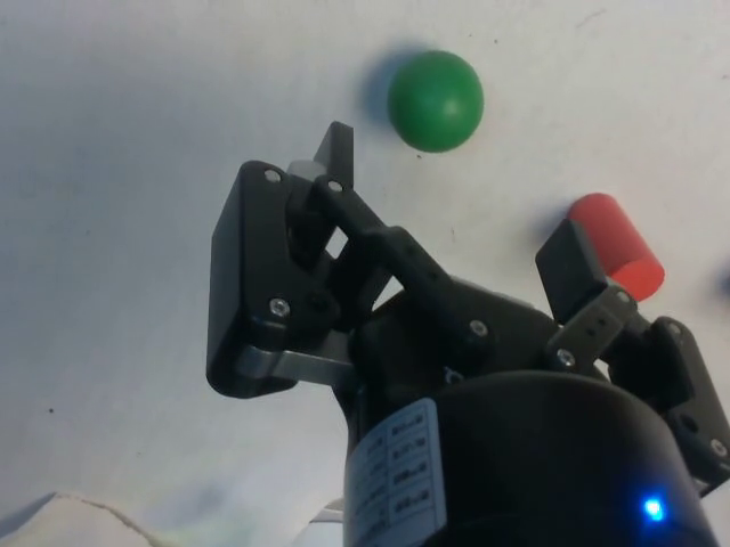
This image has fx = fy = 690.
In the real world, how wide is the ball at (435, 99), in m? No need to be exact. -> Around 0.04 metres, I'd say.
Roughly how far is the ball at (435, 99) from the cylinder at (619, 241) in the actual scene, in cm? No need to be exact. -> Somewhere around 13 centimetres.
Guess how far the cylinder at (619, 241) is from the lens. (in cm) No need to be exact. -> Estimated at 35 centimetres.
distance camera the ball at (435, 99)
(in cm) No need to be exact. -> About 30 centimetres from the camera.
